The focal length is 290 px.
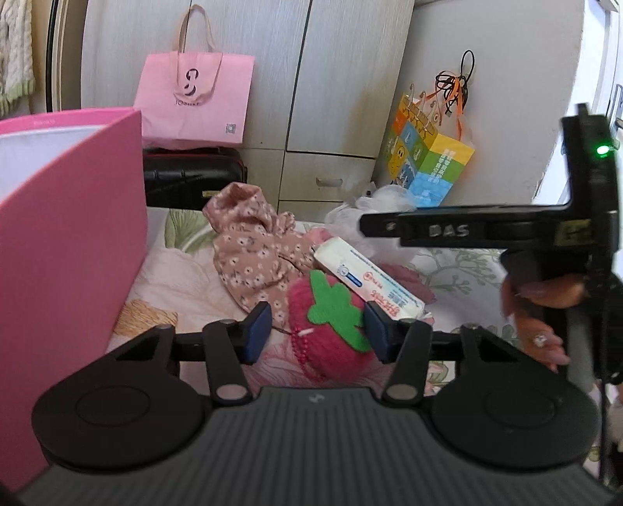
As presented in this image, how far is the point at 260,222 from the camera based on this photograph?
0.19 meters

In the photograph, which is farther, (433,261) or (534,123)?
(534,123)

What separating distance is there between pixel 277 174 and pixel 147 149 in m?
0.45

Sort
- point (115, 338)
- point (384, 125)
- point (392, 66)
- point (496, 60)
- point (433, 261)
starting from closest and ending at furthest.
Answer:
point (115, 338) < point (433, 261) < point (496, 60) < point (392, 66) < point (384, 125)

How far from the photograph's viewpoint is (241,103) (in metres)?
0.68

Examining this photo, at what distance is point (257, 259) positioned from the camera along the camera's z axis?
17.7cm

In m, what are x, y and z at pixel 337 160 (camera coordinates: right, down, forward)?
(0.079, -0.288, 1.016)

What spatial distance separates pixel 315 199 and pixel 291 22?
2.107 feet

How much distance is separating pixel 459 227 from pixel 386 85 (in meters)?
0.92

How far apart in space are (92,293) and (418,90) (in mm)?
958

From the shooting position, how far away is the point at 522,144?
0.44 metres

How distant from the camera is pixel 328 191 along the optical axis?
1086mm

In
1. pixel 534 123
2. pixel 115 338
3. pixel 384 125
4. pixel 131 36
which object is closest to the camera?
pixel 115 338

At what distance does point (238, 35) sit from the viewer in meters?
0.67

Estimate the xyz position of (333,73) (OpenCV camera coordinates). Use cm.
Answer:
(6.0, -53.2, 82.1)

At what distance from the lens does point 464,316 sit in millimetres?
219

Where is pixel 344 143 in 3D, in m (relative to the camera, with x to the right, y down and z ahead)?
(0.103, -0.341, 0.982)

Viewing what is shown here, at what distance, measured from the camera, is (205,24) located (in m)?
0.62

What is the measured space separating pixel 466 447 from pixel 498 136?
0.65 meters

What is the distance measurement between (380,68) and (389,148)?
0.32 m

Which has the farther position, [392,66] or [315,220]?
[315,220]

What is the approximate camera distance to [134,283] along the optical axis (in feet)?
0.59

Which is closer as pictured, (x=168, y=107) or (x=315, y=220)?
(x=168, y=107)
